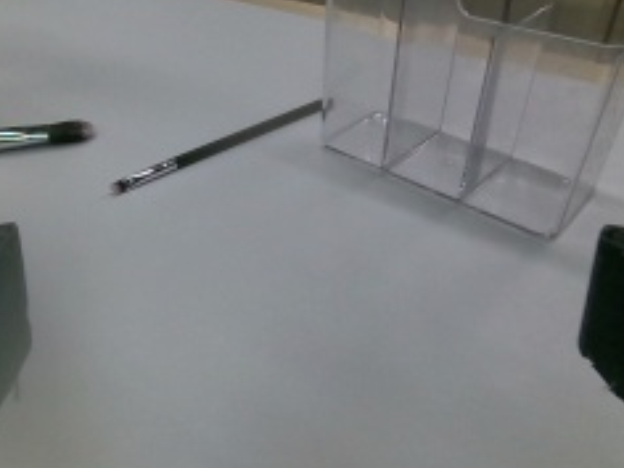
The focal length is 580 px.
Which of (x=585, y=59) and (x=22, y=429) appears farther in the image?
(x=585, y=59)

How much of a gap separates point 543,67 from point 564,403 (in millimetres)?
118

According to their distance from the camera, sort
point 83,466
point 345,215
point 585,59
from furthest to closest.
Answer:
1. point 345,215
2. point 585,59
3. point 83,466

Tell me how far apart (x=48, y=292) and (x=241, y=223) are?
0.087m

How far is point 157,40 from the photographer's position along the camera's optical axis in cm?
43.7

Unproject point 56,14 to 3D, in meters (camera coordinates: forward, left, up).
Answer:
(0.485, 0.230, 0.198)

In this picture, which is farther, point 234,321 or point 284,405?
point 234,321

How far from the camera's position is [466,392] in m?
0.193

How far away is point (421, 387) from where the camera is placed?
194 mm

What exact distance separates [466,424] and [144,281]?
127 mm

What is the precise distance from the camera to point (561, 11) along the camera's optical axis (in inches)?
10.29

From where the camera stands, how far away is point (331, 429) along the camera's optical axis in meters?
0.180

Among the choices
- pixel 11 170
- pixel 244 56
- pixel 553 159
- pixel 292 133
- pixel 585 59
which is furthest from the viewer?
pixel 244 56

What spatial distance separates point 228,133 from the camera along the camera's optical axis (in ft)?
1.060

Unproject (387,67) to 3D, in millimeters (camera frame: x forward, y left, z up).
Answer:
(261, -33, 76)

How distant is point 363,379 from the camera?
19.5 cm

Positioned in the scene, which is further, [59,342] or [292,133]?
[292,133]

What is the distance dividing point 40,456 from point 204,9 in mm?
428

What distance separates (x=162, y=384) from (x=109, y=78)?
265 mm

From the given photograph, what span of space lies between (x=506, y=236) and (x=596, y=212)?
49 millimetres

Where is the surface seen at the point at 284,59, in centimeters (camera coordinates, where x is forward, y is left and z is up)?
(41.0, 2.1, 12.6)

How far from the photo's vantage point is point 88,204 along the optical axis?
0.264 metres

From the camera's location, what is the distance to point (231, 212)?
0.864ft
